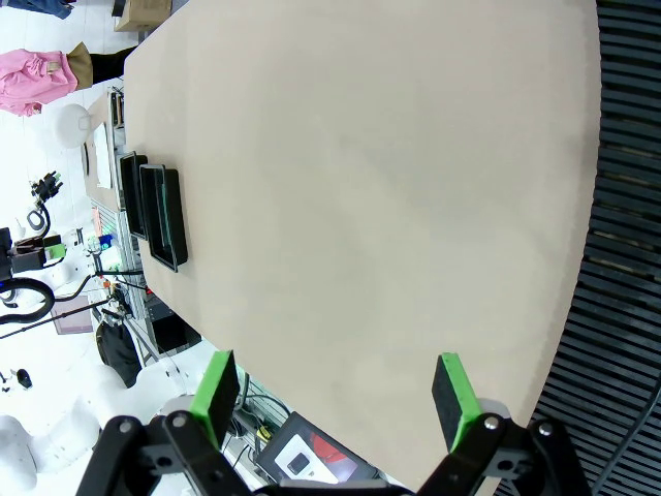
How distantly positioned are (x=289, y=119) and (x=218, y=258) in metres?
0.265

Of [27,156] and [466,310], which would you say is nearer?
[466,310]

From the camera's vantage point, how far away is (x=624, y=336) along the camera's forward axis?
0.529ft

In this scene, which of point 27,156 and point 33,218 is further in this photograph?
point 27,156

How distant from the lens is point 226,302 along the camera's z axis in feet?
1.810

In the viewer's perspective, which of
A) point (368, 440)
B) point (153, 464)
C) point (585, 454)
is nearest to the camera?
point (153, 464)

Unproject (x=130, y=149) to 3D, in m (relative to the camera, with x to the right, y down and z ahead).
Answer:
(-0.470, -0.261, 0.763)

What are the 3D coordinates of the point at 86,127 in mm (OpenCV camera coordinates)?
(-1370, -744, 1677)

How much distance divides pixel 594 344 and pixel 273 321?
370 mm

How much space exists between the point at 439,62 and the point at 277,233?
0.253 m

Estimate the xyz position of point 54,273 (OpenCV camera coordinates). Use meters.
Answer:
(-1.370, 0.071, 1.485)

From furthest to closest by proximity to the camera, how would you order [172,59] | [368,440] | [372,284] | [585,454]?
[172,59] > [368,440] > [372,284] > [585,454]

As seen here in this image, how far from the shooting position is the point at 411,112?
0.832 ft

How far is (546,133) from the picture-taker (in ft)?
0.619

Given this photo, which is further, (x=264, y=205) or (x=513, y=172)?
(x=264, y=205)

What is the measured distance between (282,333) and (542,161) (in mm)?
357

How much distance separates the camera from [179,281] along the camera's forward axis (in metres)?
0.695

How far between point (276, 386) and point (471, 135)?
1.396 ft

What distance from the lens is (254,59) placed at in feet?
1.197

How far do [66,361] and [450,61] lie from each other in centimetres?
348.8

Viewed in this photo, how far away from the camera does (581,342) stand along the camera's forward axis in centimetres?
18.3

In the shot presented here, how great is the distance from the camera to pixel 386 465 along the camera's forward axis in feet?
1.237

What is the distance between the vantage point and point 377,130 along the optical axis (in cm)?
28.0
